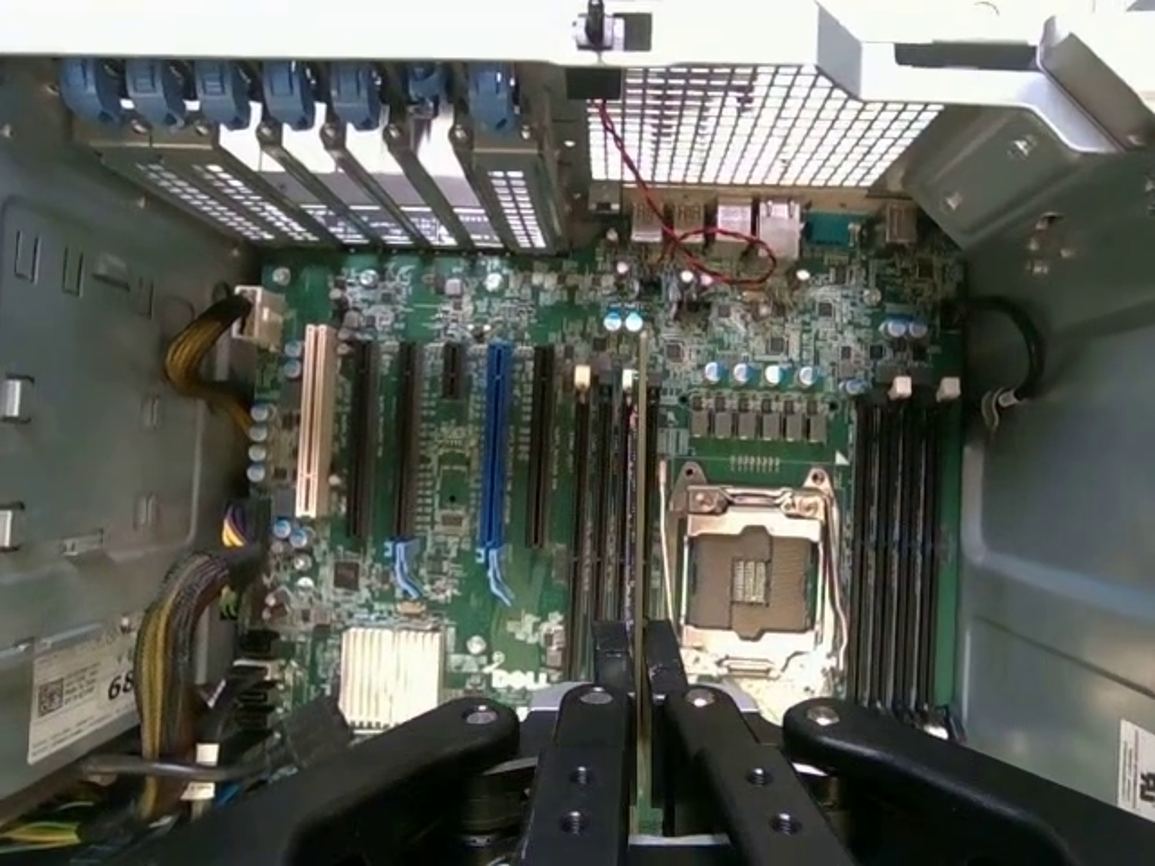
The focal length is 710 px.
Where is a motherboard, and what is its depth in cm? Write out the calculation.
Location: (511, 451)
Edges: (249, 483), (954, 461)
Span in pixels = √((954 - 249)² + (483 - 461)²) = 705 px
Actual span ≈ 31.8 cm
Distance from the camera = focal length · actual span / span in pixels = 710 · 31.8 / 705 = 32.0 cm
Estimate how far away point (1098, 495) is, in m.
0.227
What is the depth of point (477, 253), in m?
0.326
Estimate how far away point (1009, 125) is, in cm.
19.8
